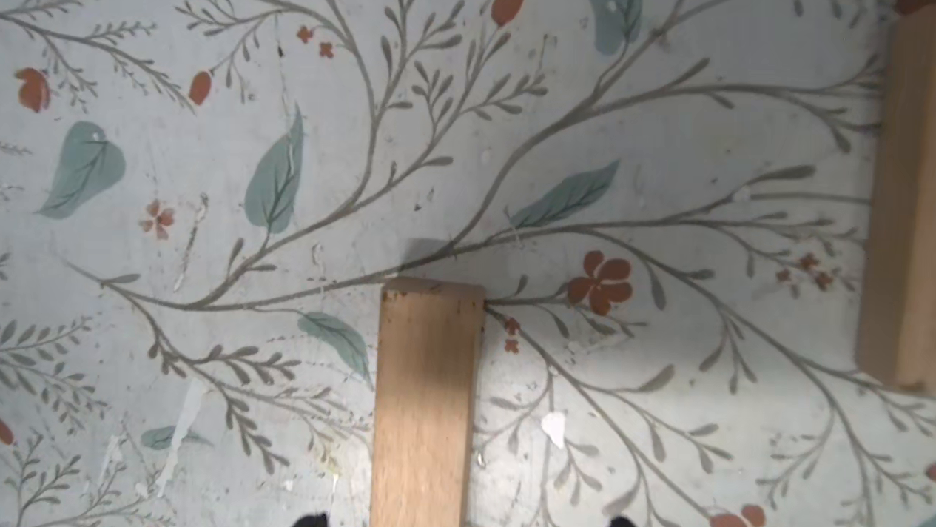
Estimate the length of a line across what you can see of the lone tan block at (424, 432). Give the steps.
Actual size ≈ 2.6 cm
Opposite edges: (372, 428), (472, 437)
Apparent size = √((472 − 372)² + (437 − 428)²) = 100 px
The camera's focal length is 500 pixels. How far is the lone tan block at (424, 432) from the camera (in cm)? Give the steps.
Depth = focal length × actual size ÷ apparent size = 500 × 2.6 ÷ 100 = 13.0 cm
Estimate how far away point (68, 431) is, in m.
0.162
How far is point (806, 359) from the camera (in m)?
0.124
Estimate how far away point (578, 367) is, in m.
0.133
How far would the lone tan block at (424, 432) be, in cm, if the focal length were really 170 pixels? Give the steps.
Depth = focal length × actual size ÷ apparent size = 170 × 2.6 ÷ 100 = 4.4 cm
